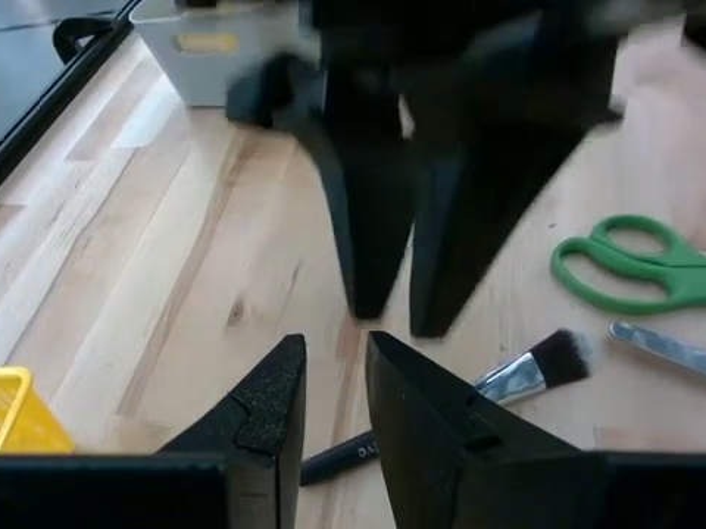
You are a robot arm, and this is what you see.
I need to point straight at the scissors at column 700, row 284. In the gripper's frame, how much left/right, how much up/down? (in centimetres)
16.8 cm right, 2.1 cm down
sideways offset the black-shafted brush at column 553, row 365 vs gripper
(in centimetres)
10.2 cm right
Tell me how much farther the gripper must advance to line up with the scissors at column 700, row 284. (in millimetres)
94 mm
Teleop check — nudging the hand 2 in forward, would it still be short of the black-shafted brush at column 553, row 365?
yes
